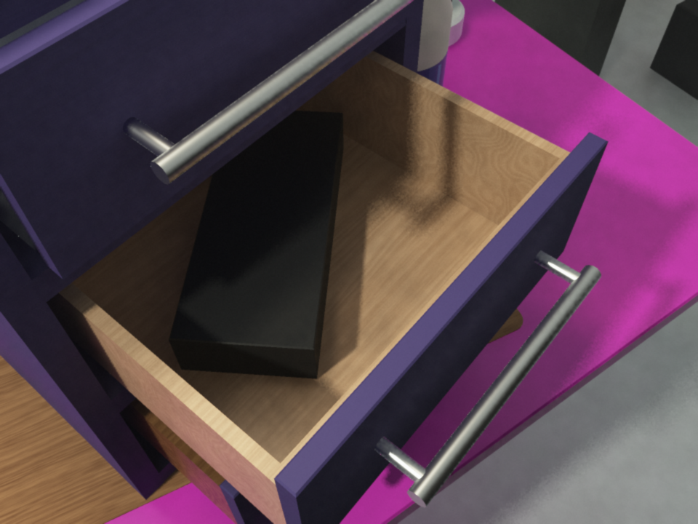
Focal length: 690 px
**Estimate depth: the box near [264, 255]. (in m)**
It's 0.422 meters away.

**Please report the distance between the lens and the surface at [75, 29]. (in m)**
I'd say 0.245 meters.

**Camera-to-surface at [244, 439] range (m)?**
Estimated at 0.306 meters.

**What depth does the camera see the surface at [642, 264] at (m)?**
The camera is 0.644 meters from the surface at [642, 264].

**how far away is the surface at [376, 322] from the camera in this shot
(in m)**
Around 0.437 meters.

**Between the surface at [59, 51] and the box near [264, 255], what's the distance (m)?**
approx 0.198 meters

